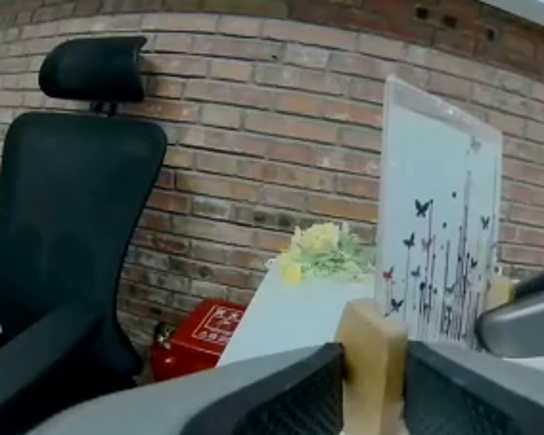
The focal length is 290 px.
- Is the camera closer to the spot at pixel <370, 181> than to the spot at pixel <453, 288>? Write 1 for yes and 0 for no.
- 0
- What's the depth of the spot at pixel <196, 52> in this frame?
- The spot at pixel <196, 52> sits 73 cm from the camera.
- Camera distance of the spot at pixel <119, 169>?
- The depth of the spot at pixel <119, 169> is 67 cm.
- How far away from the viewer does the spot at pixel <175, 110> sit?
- Judging by eye, the spot at pixel <175, 110> is 77 cm from the camera.
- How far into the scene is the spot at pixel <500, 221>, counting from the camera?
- The depth of the spot at pixel <500, 221> is 63 cm.
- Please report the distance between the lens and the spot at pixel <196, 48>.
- The camera sees the spot at pixel <196, 48> at a depth of 73 cm.
